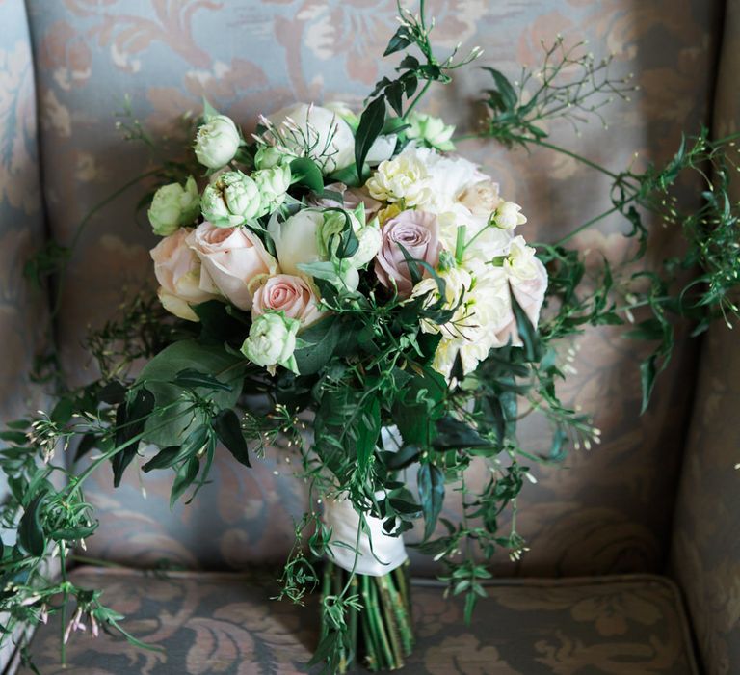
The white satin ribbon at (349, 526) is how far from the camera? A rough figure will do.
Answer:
880mm
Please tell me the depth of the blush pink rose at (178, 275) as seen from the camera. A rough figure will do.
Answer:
781mm
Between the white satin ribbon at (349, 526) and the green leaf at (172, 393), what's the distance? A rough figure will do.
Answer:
189mm
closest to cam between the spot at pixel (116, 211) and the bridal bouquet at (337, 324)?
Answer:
the bridal bouquet at (337, 324)
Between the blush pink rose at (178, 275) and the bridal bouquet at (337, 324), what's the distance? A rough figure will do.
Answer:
117mm
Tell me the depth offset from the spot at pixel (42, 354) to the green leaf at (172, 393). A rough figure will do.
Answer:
-211mm
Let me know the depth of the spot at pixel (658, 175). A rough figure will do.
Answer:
887mm
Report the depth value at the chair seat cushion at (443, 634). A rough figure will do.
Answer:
967mm
